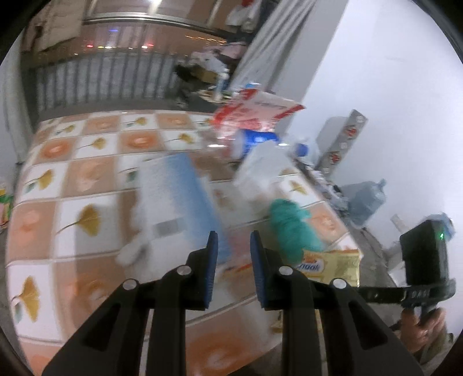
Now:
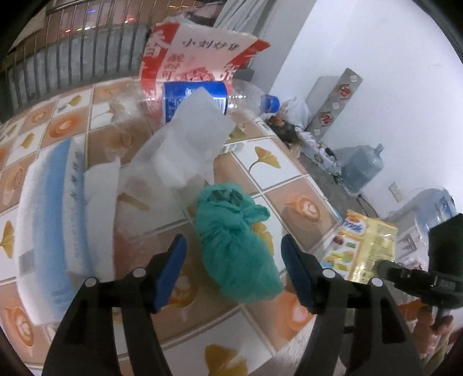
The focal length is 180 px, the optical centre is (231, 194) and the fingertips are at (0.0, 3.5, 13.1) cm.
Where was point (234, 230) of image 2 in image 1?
[299, 220]
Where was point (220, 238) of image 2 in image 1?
[292, 223]
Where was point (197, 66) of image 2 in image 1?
[254, 117]
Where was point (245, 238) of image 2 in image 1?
[305, 224]
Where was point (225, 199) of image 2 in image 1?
[292, 204]
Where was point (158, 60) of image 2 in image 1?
[232, 110]
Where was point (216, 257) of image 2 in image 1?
[291, 234]
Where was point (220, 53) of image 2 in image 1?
[272, 111]
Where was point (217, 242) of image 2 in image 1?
[290, 226]
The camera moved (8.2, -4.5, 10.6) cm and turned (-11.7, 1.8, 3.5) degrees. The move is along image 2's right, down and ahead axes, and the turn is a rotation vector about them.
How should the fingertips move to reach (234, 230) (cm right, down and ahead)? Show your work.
Match in image 1: (299, 220)
Lens distortion: too large to triangulate
Estimated depth: about 13.0 cm
Right of the camera = (x - centre x) * depth / focal length = (234 - 231) * 13.0 / 180 = 0.2 cm
Down from the camera = (y - centre y) * depth / focal length = (230 - 194) * 13.0 / 180 = 2.6 cm
From the fingertips = (right, down, depth) - fingertips = (0.2, 2.6, 13.0) - (0.0, 3.5, 13.1) = (0.2, -0.9, -0.1) cm
Between the fingers? yes
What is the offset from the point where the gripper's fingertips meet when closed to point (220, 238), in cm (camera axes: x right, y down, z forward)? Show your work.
Match in image 1: (292, 223)
Lens distortion: small
With the camera's turn undone = (292, 223) rotated by (11.7, -1.8, -3.5) degrees = (286, 182)
Parallax in x = 286 - 220 = 66 px
Pixels from centre = 286 - 231 = 55 px
Depth = (focal length * move right - pixels from centre * move ahead) / parallax = (180 * 8.2 - 55 * 10.6) / 66 = (1476 - 583) / 66 = 893 / 66 = 13.5 cm
Right of the camera = (x - centre x) * depth / focal length = (220 - 231) * 13.5 / 180 = -0.8 cm
Down from the camera = (y - centre y) * depth / focal length = (238 - 194) * 13.5 / 180 = 3.3 cm
From the fingertips = (right, down, depth) - fingertips = (-0.8, 3.3, 13.5) - (0.0, 3.5, 13.1) = (-0.8, -0.2, 0.4) cm
Between the fingers? maybe
